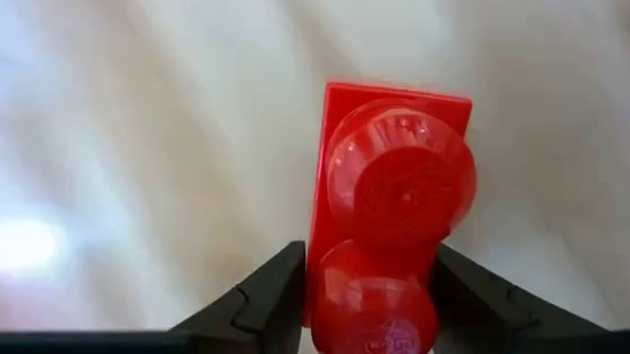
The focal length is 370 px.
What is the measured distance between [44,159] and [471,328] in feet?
0.530

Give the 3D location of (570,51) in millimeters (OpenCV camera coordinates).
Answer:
(80, -39, 112)

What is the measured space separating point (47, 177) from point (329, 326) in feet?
0.454

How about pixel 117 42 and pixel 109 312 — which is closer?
pixel 117 42

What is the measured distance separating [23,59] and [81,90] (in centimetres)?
2.5

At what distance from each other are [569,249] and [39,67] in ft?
0.666

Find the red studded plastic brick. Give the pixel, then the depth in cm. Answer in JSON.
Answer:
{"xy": [392, 209], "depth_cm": 6.4}

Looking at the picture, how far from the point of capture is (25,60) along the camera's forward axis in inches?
5.54

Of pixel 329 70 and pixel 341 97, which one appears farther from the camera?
pixel 329 70

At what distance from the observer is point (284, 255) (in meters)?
0.092

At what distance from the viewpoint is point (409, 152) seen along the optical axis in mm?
61

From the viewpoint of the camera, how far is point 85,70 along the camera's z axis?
13.8 cm

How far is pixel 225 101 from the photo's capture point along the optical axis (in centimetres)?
13.2

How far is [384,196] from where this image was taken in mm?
63

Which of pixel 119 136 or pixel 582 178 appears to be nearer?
pixel 582 178

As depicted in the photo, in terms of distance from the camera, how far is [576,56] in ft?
0.368

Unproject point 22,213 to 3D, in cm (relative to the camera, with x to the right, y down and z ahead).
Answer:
(-12.1, 1.5, 15.4)

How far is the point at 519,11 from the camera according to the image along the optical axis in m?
0.113
